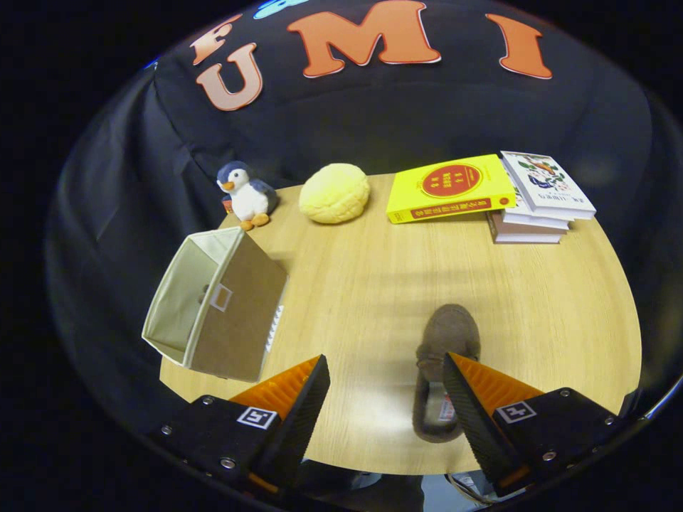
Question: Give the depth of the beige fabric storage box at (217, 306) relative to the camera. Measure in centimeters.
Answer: 30.7

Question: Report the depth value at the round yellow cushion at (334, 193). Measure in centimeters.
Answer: 48.9

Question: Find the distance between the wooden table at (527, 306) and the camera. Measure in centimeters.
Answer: 29.1

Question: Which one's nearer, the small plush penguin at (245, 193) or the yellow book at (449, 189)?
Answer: yellow book

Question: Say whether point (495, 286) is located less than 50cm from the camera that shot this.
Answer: Yes

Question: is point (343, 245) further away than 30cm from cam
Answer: Yes

